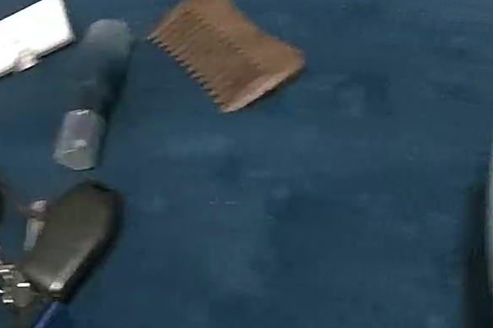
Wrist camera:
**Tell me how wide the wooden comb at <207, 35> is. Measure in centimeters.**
About 4.7 centimeters.

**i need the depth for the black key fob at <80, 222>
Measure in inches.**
About 9.4 inches.

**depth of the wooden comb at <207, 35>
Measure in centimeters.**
About 29.6 centimeters.

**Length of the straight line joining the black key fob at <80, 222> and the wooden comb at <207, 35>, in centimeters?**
About 13.0 centimeters.

